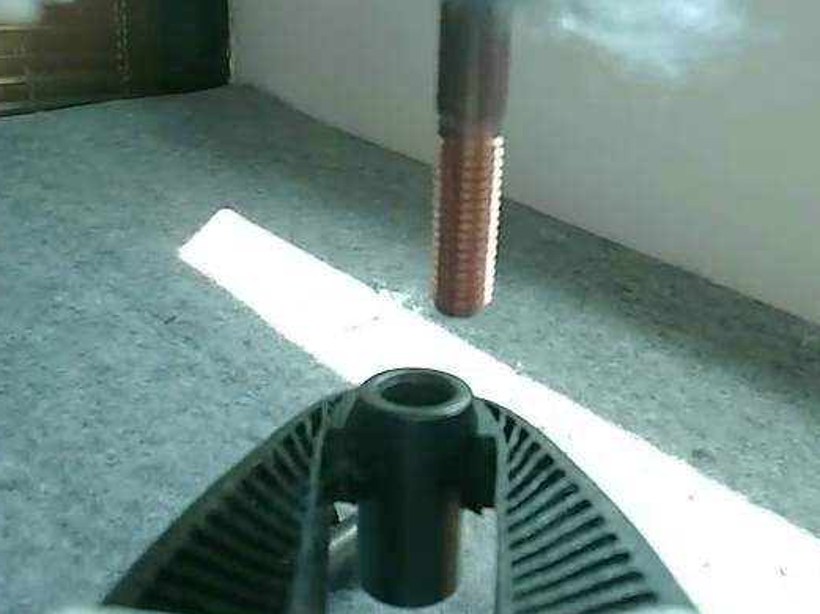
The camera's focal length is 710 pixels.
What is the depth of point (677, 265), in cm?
50.2
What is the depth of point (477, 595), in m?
0.252
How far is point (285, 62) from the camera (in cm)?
69.3
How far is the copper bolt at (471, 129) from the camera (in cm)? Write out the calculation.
Actual size ≈ 4.3 cm
Edges: (465, 316), (476, 2)
Apparent size = sqrt((476 - 465)^2 + (316 - 2)^2) = 314 px
Distance = focal length * actual size / apparent size = 710 * 4.3 / 314 = 9.7 cm
